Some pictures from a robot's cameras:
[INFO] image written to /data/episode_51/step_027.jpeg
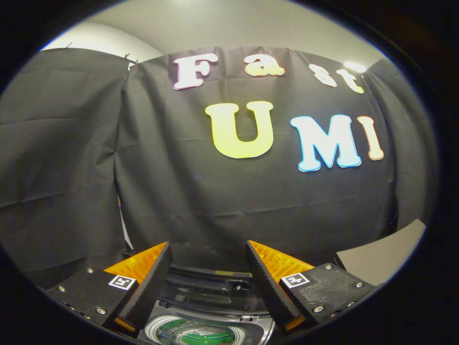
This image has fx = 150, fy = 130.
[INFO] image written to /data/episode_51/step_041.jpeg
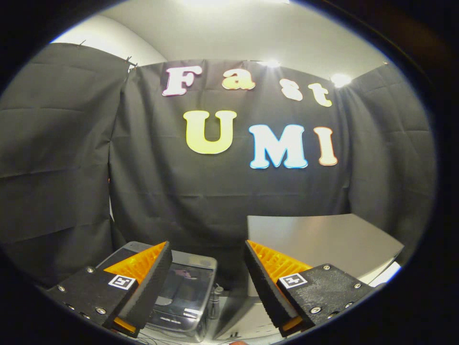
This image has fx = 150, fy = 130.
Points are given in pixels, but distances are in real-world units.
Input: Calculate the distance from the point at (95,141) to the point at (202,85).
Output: 31.9 inches
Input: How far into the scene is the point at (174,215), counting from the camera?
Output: 33.4 inches
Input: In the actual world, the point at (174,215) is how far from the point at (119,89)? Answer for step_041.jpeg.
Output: 43.0 inches
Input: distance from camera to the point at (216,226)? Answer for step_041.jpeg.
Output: 34.6 inches
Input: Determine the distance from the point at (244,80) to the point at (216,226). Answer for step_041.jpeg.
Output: 44.5 inches
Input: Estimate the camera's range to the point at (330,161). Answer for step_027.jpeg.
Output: 25.2 inches
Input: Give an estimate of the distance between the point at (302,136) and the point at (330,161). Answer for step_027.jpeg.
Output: 7.9 inches
